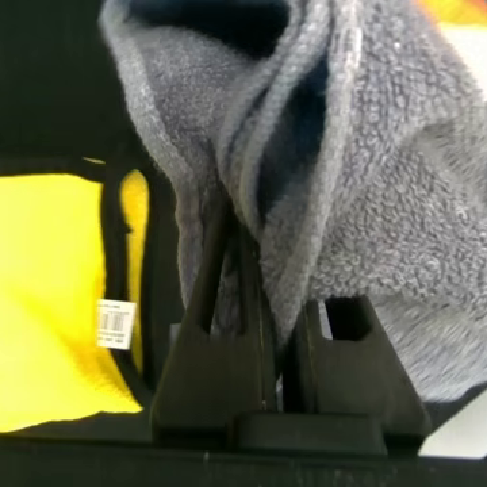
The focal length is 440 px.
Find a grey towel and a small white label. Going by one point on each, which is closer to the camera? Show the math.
Grey towel: pixel (411, 190), depth ≈ 10.1 cm
Small white label: pixel (114, 310), depth ≈ 22.0 cm
Comparison: 10.1 < 22.0
Closer to the camera: grey towel
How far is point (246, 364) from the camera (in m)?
0.081
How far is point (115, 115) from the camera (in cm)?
26.2
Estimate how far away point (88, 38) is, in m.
0.251
